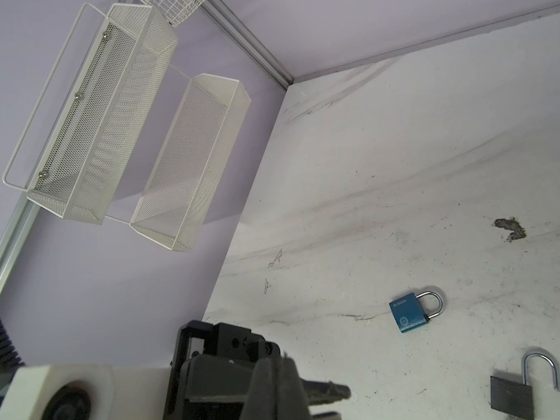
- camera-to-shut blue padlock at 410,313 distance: 35cm
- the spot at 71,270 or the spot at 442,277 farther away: The spot at 71,270
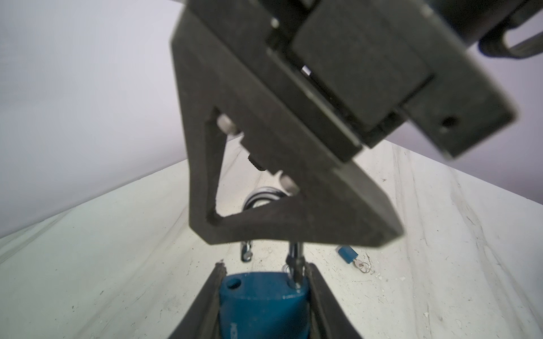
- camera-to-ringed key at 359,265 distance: 32cm
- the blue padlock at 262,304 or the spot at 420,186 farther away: The spot at 420,186
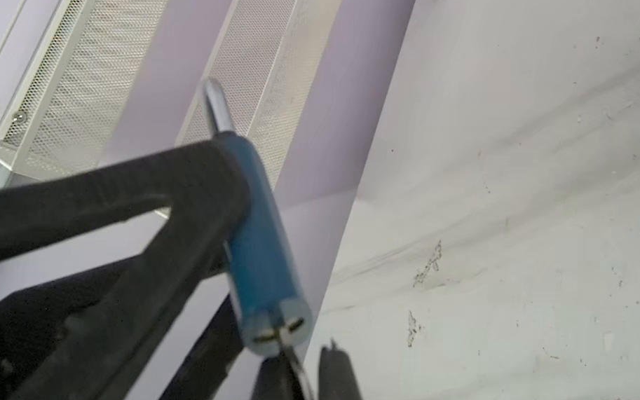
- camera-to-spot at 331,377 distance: 9cm
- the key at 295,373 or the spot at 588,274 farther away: The spot at 588,274
